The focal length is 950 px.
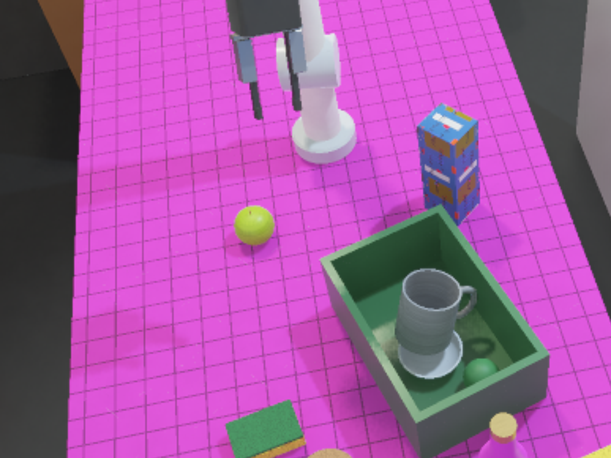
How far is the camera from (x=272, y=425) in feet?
4.340

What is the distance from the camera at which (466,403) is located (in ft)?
3.970

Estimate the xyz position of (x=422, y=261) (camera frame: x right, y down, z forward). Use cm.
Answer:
(18.1, 5.0, 146.5)

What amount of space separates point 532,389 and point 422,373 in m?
0.167

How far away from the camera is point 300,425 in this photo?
134.8 centimetres

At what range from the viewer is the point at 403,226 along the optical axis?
138.7 centimetres

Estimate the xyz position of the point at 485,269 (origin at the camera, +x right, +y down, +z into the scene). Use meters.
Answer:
(0.253, 0.057, 1.316)

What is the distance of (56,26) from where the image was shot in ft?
7.732

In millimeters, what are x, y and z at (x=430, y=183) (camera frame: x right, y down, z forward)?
(197, -71, 1493)

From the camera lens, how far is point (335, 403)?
1.360m

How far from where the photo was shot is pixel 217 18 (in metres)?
1.946

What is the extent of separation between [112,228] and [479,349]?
65.6 cm

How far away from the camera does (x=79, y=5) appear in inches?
91.27

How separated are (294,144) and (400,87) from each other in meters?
0.236

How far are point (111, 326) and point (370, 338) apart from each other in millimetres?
449

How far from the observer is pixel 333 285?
134.9 centimetres
